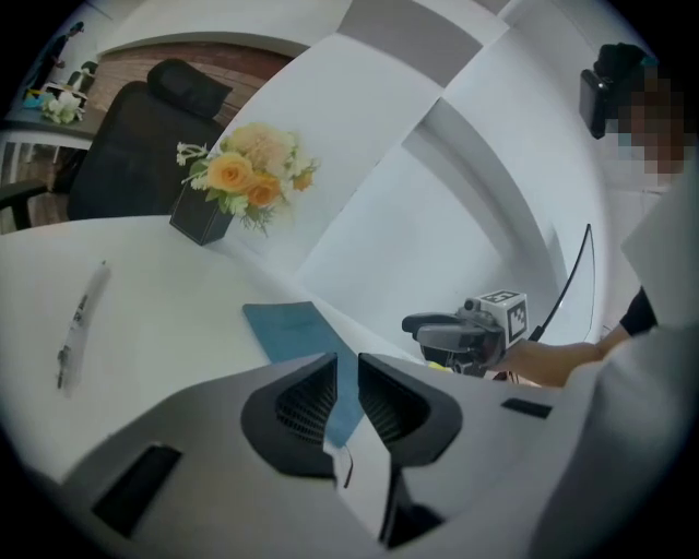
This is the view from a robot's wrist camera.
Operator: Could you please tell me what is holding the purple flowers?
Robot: The flowers are orange and yellow, in a dark vase
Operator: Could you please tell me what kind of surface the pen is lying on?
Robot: A white tabletop
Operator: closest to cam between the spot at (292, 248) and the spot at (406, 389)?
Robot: The spot at (406, 389).
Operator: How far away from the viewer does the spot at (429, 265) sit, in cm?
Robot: 61.0 cm.
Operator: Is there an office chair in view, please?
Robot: Yes, there is a black office chair behind the table.
